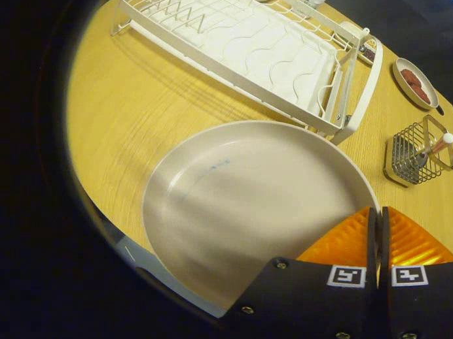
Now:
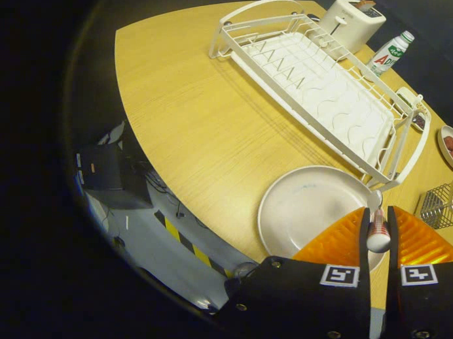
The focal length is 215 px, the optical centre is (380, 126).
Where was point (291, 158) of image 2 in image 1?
[202, 123]
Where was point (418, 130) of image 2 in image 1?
[367, 64]
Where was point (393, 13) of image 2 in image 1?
out of view
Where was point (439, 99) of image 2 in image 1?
[388, 32]
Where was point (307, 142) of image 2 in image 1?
[221, 98]
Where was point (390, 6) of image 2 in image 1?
out of view
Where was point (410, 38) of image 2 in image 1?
out of view
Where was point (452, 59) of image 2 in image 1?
out of view
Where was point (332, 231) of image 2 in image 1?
on the gripper
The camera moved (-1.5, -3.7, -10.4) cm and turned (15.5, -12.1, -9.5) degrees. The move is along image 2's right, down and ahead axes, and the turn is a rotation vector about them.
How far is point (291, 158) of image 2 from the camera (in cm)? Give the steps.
Same point in image 1: (202, 123)
Lens distortion: too large to triangulate
Depth by eye ≈ 30.9 cm
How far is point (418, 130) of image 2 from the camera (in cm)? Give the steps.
Same point in image 1: (367, 64)
Lens distortion: too large to triangulate
Depth by eye ≈ 67.7 cm
